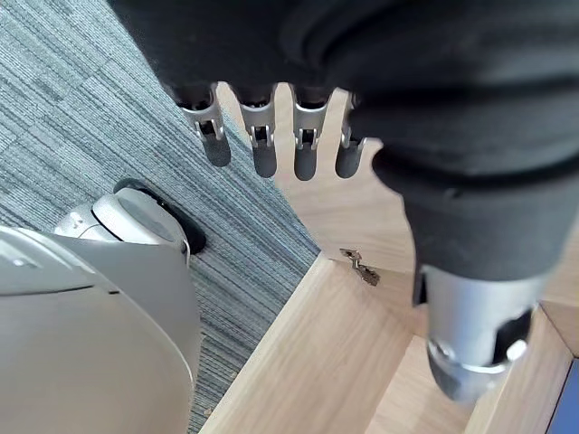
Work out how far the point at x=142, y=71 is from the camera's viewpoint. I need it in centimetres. From where the picture was taken, the point at x=142, y=71 is about 52.7 centimetres away.
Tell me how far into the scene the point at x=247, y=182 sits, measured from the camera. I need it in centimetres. The point at x=247, y=182 sits 62.0 centimetres from the camera.
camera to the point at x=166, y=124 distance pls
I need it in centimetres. The z-distance from the camera to the point at x=166, y=124 is 54.7 centimetres.
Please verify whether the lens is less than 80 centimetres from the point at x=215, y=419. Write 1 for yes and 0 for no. 1
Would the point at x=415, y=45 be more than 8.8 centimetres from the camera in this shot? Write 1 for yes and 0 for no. 0
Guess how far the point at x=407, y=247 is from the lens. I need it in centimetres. The estimated depth of the point at x=407, y=247 from the camera is 40.6 centimetres.
